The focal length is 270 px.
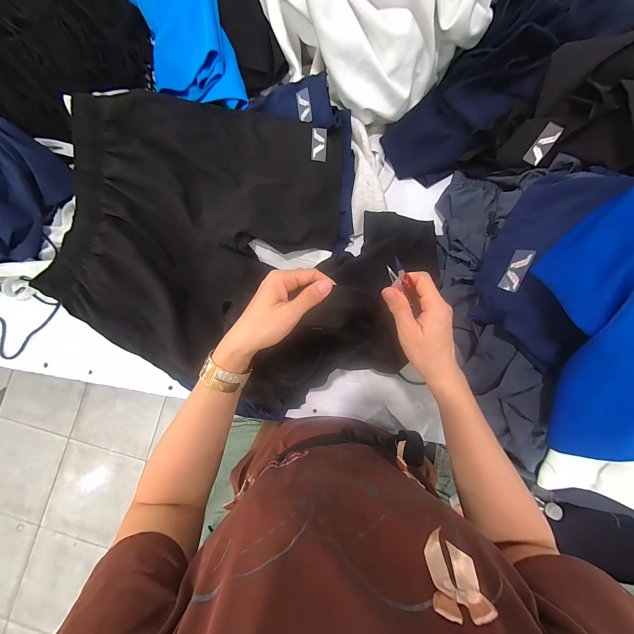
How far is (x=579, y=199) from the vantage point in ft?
1.12

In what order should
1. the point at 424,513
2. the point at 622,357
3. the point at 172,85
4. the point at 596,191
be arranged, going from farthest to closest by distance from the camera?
1. the point at 172,85
2. the point at 596,191
3. the point at 622,357
4. the point at 424,513

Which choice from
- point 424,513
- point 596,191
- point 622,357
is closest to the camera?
point 424,513

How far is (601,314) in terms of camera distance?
10.42 inches

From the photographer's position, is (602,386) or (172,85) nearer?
(602,386)

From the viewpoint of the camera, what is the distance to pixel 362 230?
1.726ft

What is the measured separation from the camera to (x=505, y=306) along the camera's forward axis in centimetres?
36.5

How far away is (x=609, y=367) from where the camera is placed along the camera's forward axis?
10.98 inches

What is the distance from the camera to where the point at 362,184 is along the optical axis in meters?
0.51

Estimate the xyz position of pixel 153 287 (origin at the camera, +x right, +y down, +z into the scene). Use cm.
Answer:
(-27.2, -4.9, 44.2)

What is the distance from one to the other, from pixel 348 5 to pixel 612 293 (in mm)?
514

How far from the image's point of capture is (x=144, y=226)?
0.44 m

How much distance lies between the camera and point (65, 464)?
1228 millimetres

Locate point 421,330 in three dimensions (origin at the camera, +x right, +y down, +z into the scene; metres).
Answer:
(0.111, 0.015, 0.284)

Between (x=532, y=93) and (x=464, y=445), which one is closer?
(x=464, y=445)

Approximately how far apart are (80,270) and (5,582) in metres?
1.67

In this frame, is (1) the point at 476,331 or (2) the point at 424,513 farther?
(1) the point at 476,331

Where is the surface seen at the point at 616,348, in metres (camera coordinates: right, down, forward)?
(0.301, 0.032, 0.270)

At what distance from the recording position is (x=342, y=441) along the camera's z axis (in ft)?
1.27

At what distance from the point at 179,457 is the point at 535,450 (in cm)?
46.7

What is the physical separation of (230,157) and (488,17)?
473 mm

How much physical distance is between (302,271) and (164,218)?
1.033 ft

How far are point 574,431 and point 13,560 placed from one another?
200.1 cm
